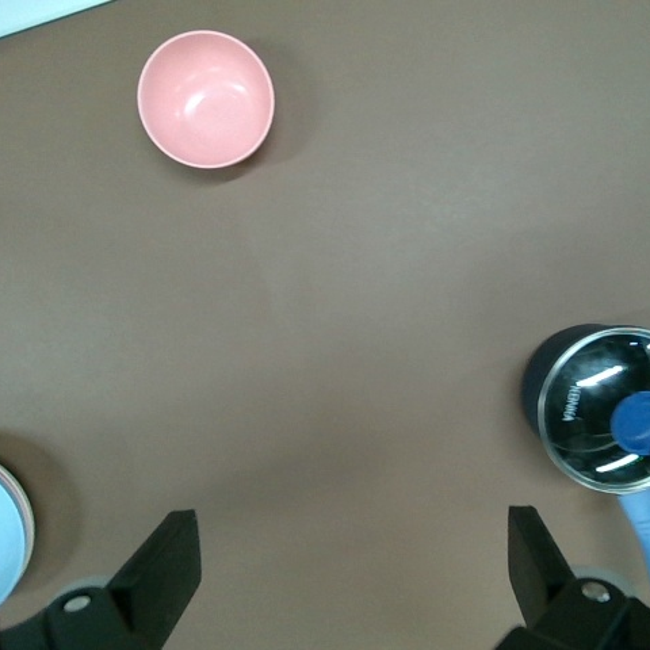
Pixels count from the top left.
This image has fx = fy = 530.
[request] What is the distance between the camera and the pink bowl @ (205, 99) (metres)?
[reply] approx. 0.564 metres
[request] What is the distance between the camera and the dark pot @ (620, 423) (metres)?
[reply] approx. 0.484 metres
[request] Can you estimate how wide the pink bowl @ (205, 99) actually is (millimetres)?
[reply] approx. 137 millimetres
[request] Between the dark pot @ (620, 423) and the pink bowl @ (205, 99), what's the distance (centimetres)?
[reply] approx. 53.9 centimetres
